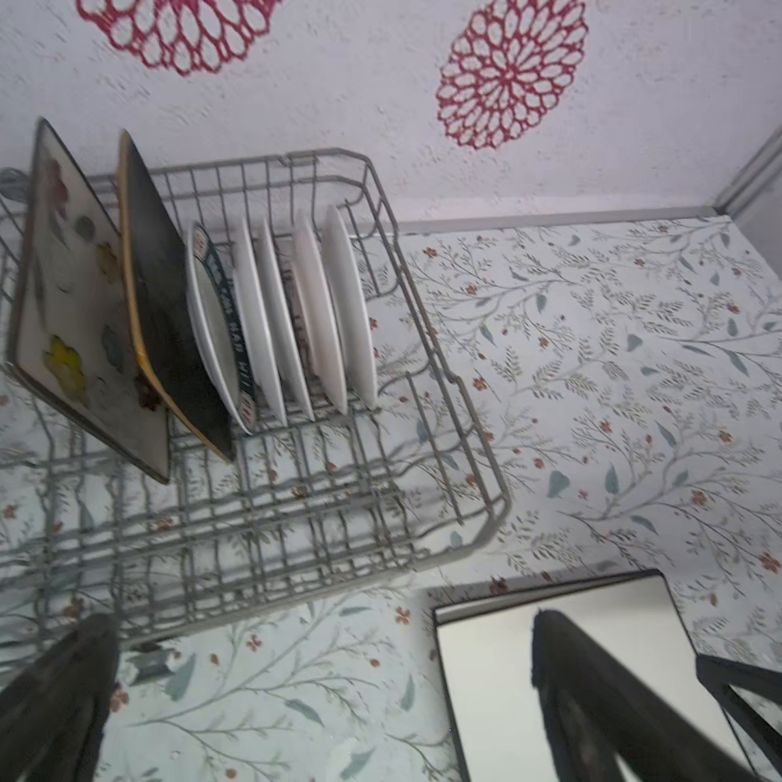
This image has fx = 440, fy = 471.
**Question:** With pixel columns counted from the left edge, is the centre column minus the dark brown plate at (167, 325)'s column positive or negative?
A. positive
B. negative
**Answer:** A

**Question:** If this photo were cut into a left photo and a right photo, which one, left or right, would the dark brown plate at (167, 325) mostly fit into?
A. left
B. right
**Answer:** A

